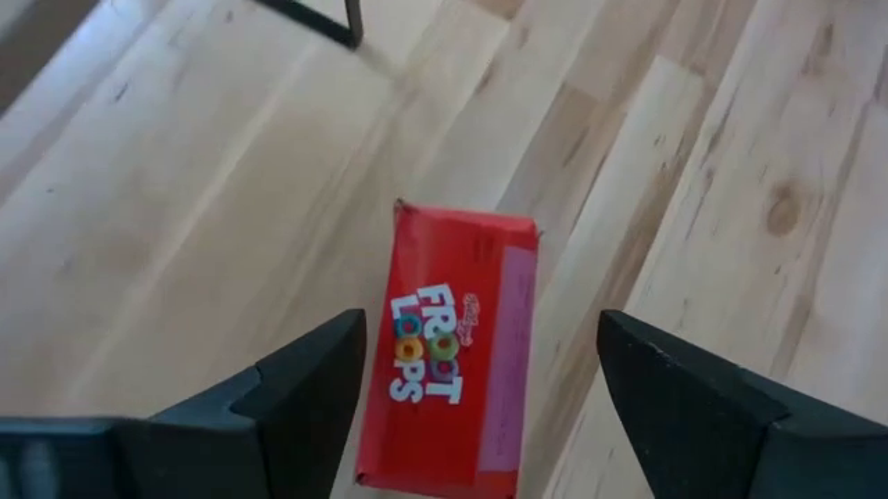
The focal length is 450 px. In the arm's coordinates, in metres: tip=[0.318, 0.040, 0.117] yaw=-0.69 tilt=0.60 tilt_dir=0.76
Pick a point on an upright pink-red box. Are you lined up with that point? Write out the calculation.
Upright pink-red box: at (447, 351)
Spot straight below the gripper: (485, 332)
Error right in the image ~ -0.009 m
Error up in the image ~ -0.005 m
Image right, in the arm's axes = (cos(yaw), sin(yaw)) = (cos(-0.69), sin(-0.69)) = (0.771, -0.637)
Image up, in the arm's axes = (-sin(yaw), cos(yaw)) = (0.637, 0.771)
Move = error right * image right + error up * image up = -0.009 * (0.771, -0.637) + (-0.005) * (0.637, 0.771) = (-0.010, 0.002) m
Target = tip + move = (0.318, 0.040) + (-0.010, 0.002) = (0.308, 0.042) m
Length of the move = sqrt((-0.010)**2 + 0.002**2) = 0.010 m
Lined up (within 0.02 m)? 0.010 < 0.02, so yes
